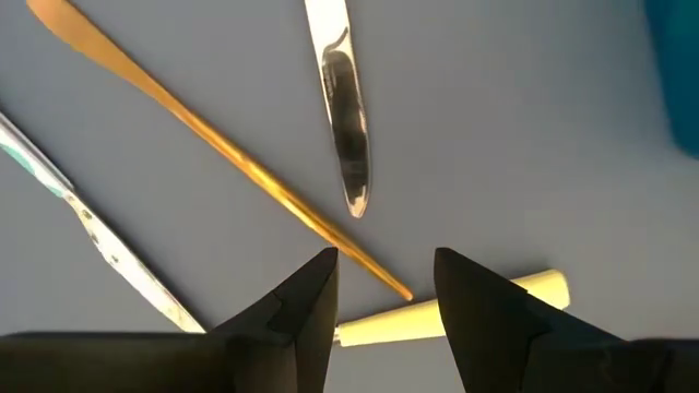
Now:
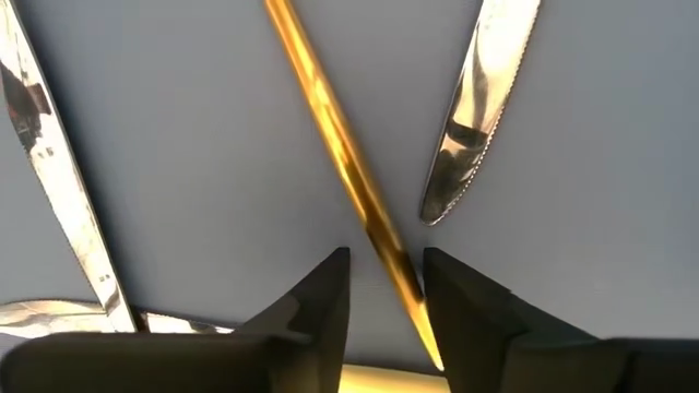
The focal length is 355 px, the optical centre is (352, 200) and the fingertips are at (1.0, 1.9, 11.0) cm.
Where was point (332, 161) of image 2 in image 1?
[284, 206]
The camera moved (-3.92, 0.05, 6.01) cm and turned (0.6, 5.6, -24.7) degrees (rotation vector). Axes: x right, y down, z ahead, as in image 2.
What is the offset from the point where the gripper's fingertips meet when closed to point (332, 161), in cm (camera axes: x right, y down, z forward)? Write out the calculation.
Match in image 1: (284, 206)
Lens distortion: small
Corrected for the turn = (284, 206) rotated by (-0.6, -5.6, 24.7) degrees = (251, 173)
Shift in x = 251 - 332 = -81 px
Pixels from centre = 251 - 352 = -101 px
Depth = (focal length * move right - pixels from centre * move ahead) / shift = (355 * (-3.92) - (-101) * 6.01) / (-81) = (-1391.6 - (-607.01)) / (-81) = -784.59 / (-81) = 9.7 cm
Right of the camera = (x - centre x) * depth / focal length = (332 - 352) * 9.7 / 355 = -0.5 cm
Down from the camera = (y - centre y) * depth / focal length = (161 - 200) * 9.7 / 355 = -1.1 cm
Offset = (right, down, depth) - fingertips = (-0.5, -1.1, 9.7) - (1.0, 1.9, 11.0) = (-1.5, -3.0, -1.3) cm
Between the fingers? no
